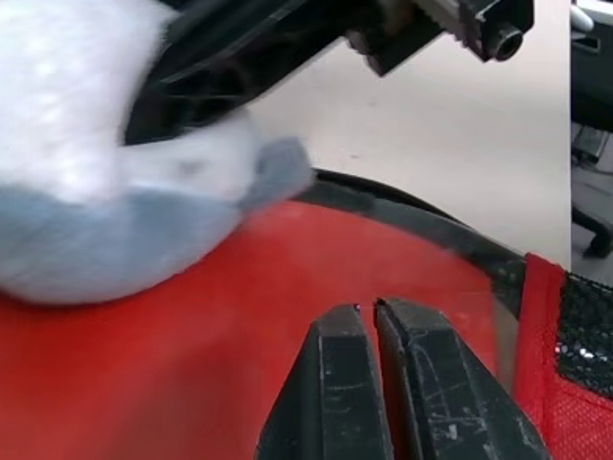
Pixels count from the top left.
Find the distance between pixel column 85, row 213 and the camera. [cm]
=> 13.0 cm
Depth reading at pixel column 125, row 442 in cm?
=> 13.8 cm
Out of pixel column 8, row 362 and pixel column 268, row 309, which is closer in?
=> pixel column 8, row 362
